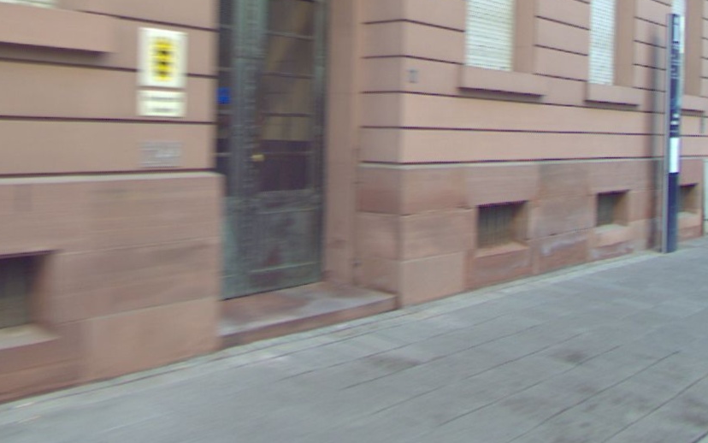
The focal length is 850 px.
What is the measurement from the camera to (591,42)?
9.53 m

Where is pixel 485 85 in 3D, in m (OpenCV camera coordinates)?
(1.13, -1.16, 7.71)

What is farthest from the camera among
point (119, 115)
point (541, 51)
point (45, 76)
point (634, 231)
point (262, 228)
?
point (634, 231)

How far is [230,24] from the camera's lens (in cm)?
600

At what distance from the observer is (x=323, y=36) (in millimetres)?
6879

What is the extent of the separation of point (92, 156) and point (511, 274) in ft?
16.0

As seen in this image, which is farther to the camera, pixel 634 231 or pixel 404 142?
pixel 634 231

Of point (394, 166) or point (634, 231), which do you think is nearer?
point (394, 166)

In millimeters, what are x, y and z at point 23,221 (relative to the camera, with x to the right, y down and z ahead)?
(-1596, 11, 3934)

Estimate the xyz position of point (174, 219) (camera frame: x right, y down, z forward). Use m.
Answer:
(-1.02, -0.01, 4.75)

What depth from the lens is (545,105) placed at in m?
8.72

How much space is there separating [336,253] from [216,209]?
2.19m

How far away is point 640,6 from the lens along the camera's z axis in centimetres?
1068

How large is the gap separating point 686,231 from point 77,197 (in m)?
10.0

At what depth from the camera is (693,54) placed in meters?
13.0

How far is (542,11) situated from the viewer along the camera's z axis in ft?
28.1

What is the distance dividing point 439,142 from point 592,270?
8.99 feet

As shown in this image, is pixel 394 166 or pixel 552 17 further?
pixel 552 17

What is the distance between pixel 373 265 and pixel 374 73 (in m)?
1.46

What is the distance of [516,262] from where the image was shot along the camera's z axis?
8295 millimetres

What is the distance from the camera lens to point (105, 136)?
436 cm

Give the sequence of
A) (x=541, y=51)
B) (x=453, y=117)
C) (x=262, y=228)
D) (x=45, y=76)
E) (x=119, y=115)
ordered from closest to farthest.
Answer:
1. (x=45, y=76)
2. (x=119, y=115)
3. (x=262, y=228)
4. (x=453, y=117)
5. (x=541, y=51)

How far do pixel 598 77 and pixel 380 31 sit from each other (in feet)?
14.6
